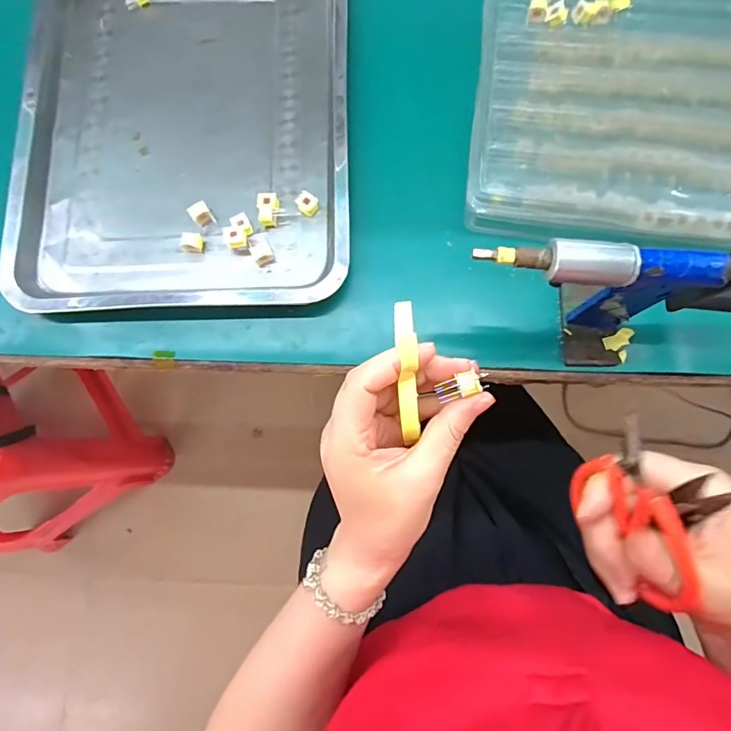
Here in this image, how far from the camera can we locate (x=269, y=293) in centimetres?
36.0

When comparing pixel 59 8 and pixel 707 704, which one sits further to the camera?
pixel 59 8

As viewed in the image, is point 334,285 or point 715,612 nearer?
point 715,612

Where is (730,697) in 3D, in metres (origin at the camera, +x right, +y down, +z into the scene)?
(0.167, 0.151, 0.221)

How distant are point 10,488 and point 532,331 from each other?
80.7cm

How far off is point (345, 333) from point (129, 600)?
1.030m

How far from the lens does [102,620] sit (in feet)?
3.455

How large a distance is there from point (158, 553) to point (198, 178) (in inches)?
37.93

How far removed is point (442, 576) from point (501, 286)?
251mm

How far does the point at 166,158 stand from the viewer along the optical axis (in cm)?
40.3

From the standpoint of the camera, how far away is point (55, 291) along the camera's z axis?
0.376m

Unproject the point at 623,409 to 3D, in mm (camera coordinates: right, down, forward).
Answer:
(578, 95, 1040)

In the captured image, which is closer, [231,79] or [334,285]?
[334,285]

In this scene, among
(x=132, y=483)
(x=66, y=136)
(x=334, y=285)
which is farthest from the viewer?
(x=132, y=483)

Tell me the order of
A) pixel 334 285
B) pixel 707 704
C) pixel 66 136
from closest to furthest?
1. pixel 707 704
2. pixel 334 285
3. pixel 66 136

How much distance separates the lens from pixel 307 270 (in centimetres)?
37.9

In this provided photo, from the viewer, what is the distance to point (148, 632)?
1.058 meters

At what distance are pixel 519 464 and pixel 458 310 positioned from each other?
0.807ft

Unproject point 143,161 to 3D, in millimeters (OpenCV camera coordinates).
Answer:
(-203, -188, 401)

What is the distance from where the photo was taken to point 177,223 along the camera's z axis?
1.265ft

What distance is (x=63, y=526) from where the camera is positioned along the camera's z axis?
972 millimetres

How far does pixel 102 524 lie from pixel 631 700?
110.4cm

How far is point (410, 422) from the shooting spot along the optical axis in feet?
0.837
